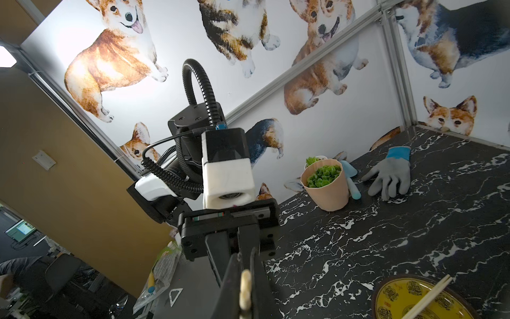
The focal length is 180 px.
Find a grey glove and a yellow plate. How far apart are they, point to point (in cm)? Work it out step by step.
Grey glove: at (394, 167), depth ≈ 56.6 cm
Yellow plate: at (401, 291), depth ≈ 36.3 cm
Gap across the image ≈ 27.4 cm
Depth gap = 56.6 − 36.3 = 20.3 cm
Total distance = √(gap across the image² + depth gap²) = √(27.4² + 20.3²) = 34.1 cm
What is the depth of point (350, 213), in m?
0.56
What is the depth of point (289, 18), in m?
0.57
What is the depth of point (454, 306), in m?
0.31
